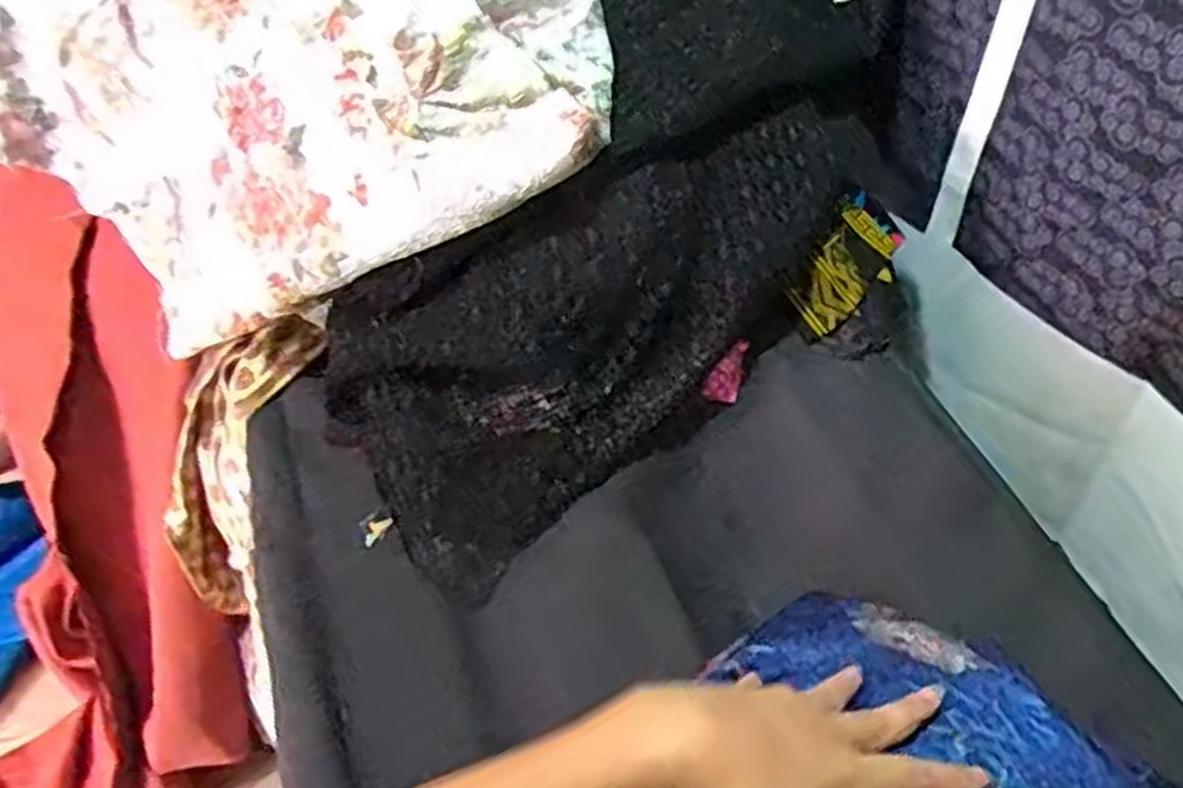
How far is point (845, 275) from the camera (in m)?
0.733
